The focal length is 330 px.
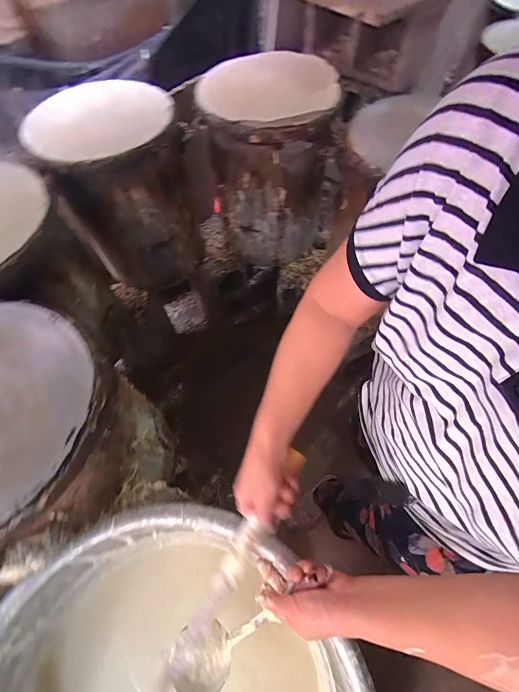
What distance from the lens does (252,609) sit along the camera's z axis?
0.461m

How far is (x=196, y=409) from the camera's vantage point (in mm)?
1391

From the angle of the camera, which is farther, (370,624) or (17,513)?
(17,513)

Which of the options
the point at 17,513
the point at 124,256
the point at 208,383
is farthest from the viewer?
the point at 208,383

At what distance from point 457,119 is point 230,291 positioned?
1153mm

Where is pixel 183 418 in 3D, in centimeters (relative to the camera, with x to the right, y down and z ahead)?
(-31.2, 29.8, 135.3)

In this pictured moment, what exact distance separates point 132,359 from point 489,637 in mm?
1354

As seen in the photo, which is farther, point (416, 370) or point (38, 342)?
point (38, 342)

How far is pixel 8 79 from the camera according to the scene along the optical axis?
3.978 ft

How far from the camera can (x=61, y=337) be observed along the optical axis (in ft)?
1.771

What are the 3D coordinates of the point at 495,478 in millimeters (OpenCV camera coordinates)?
(176, 99, 246)

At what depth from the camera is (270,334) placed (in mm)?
1566

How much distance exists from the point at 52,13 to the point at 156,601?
1934 millimetres

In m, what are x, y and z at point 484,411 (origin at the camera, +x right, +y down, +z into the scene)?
(0.169, 0.049, 0.248)

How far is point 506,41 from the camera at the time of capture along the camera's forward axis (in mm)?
1135

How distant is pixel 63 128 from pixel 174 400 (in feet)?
3.168

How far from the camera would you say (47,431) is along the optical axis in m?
0.464

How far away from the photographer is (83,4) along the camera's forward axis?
4.055ft

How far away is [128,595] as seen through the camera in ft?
2.232

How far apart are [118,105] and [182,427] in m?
1.061

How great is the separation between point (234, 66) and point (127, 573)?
131.0 centimetres

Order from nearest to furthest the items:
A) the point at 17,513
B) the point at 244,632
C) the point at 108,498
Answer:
the point at 17,513, the point at 244,632, the point at 108,498

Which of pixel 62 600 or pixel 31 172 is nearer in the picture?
pixel 62 600
